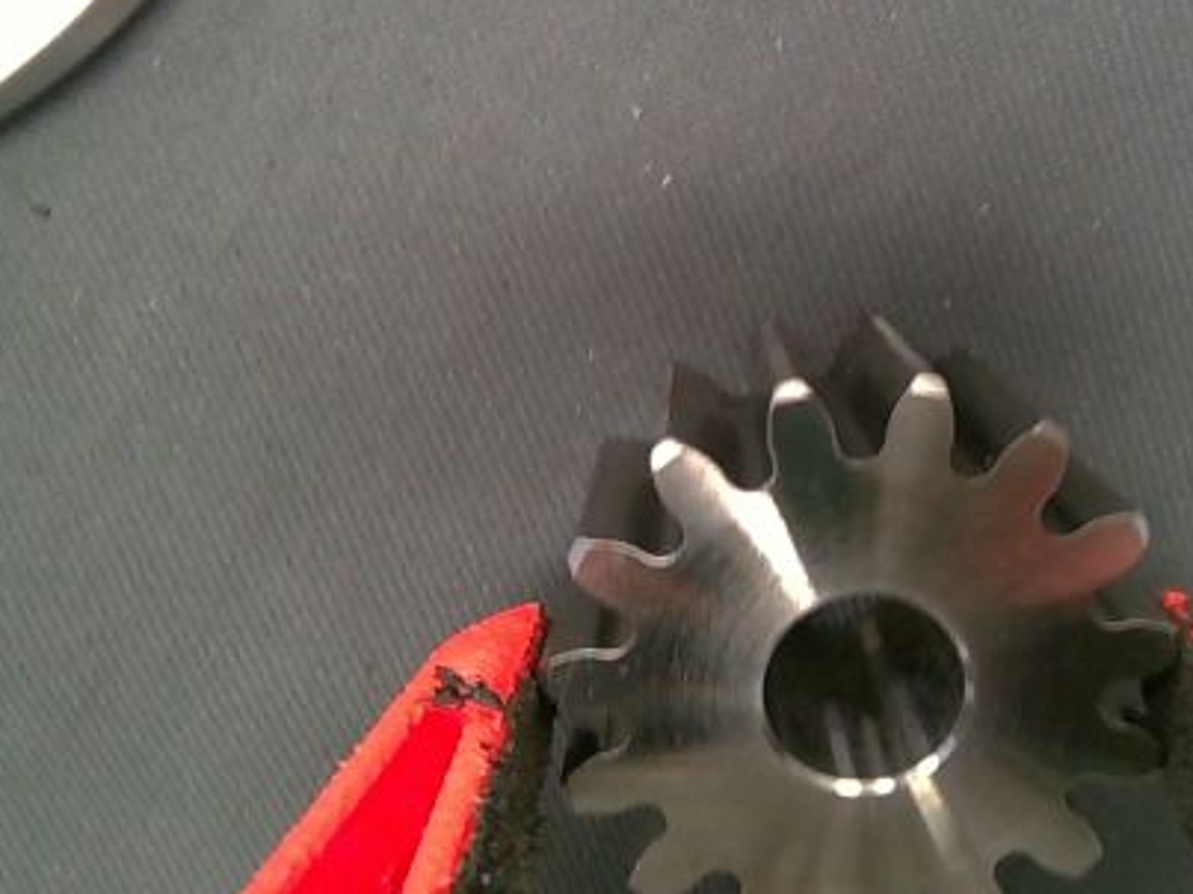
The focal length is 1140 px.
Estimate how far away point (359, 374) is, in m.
0.113
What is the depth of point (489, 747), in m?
0.076
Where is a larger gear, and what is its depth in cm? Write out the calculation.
Position in the image: (857, 676)
Endpoints: (590, 507), (1077, 778)
Apparent span = sqrt((1077 - 590)^2 + (778 - 507)^2) = 557 px
Physical span: about 4.2 cm
Distance from the camera = focal length * physical span / apparent span = 1140 * 4.2 / 557 = 8.6 cm
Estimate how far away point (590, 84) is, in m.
0.109
